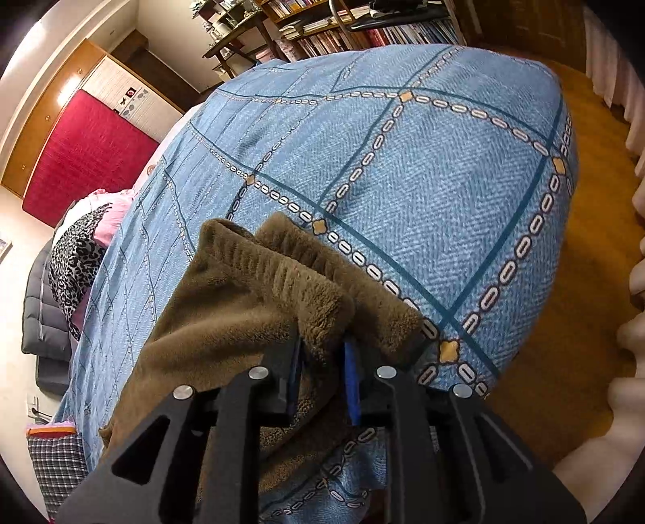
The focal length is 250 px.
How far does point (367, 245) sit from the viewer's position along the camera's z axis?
15.5cm

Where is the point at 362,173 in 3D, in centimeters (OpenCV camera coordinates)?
(3.2, -6.7, 17.4)

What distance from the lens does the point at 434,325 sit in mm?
114

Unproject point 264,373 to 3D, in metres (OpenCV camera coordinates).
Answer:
(-0.019, 0.037, 0.077)

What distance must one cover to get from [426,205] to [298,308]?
0.095 metres

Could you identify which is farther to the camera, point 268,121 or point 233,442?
point 268,121

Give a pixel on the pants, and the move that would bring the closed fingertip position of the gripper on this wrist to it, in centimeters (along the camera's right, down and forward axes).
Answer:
[242,306], offset (-4.9, -0.9, 1.9)

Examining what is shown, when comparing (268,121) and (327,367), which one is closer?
(327,367)

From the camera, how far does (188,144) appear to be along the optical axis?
51.0 centimetres

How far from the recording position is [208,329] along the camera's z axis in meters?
0.140

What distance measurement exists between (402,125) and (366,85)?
0.084 meters

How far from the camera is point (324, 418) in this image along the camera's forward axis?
0.120m

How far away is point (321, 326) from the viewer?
0.105 metres

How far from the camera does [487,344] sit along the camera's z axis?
9.7cm

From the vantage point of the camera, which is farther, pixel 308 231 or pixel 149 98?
pixel 149 98

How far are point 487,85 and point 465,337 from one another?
0.603 ft

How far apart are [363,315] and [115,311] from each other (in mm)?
644

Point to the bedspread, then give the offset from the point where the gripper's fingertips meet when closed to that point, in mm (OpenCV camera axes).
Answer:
[423,181], offset (64, -88, 10)

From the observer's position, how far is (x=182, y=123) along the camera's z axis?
5.650 ft
